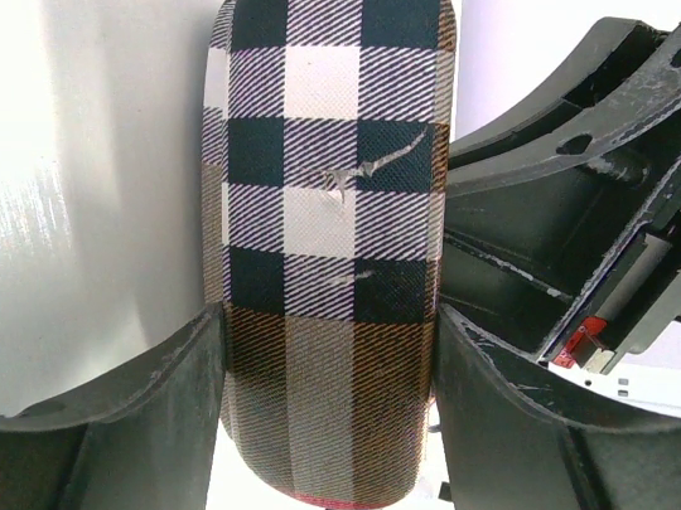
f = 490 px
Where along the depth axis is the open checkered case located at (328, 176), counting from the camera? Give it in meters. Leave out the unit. 0.12
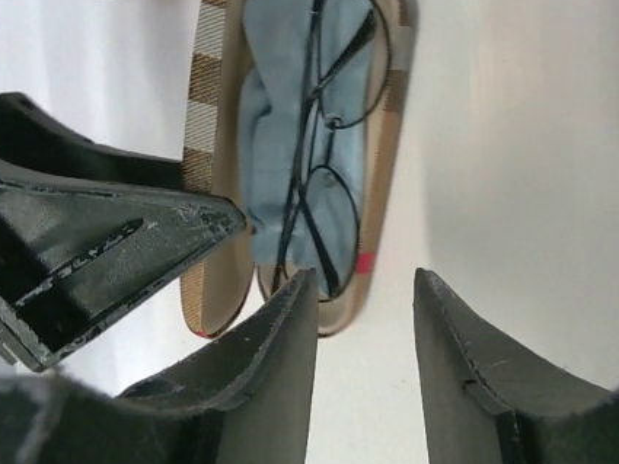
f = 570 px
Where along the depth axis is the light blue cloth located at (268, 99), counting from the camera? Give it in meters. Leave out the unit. 0.22
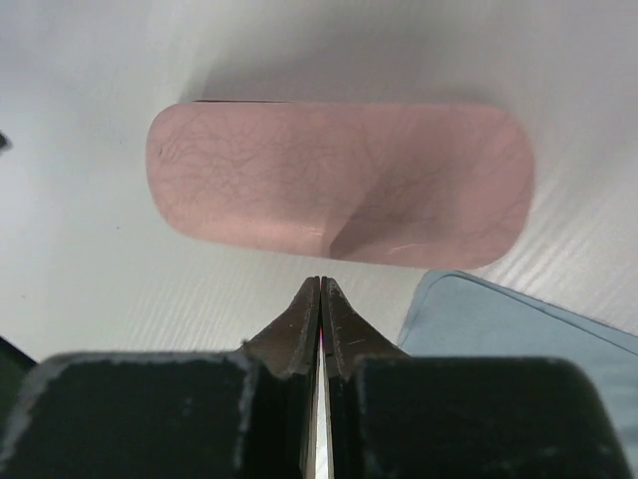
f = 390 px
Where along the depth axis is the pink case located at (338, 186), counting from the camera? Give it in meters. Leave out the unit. 0.15
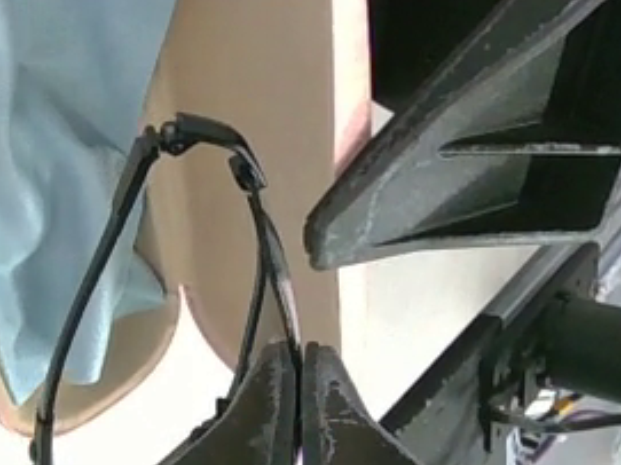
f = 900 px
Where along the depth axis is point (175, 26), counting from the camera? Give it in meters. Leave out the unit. 0.21
